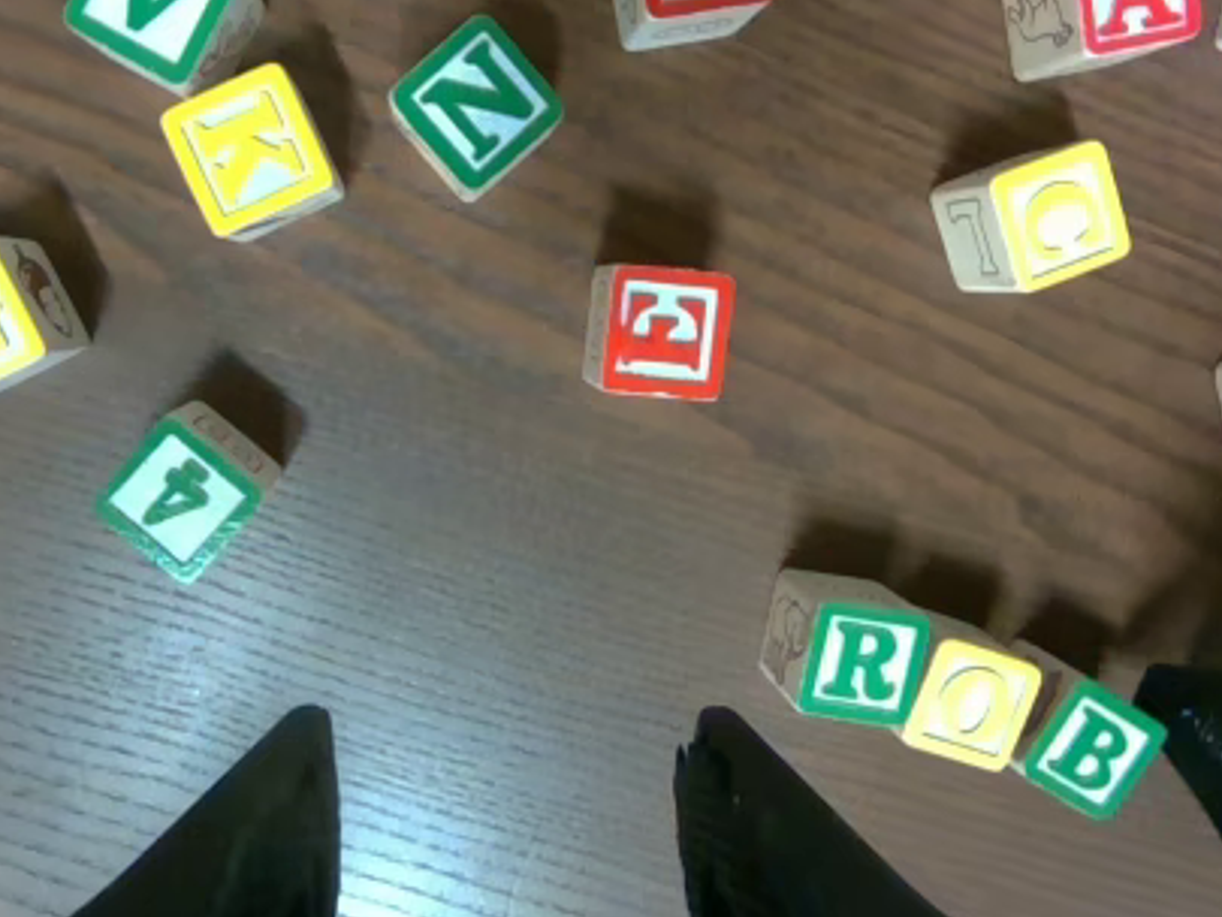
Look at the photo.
the yellow-faced cube at (264, 179) span across:
3.1 cm
distance between the small green-lettered wooden cube at (188, 490) and the yellow-faced cube at (264, 179):
7.3 cm
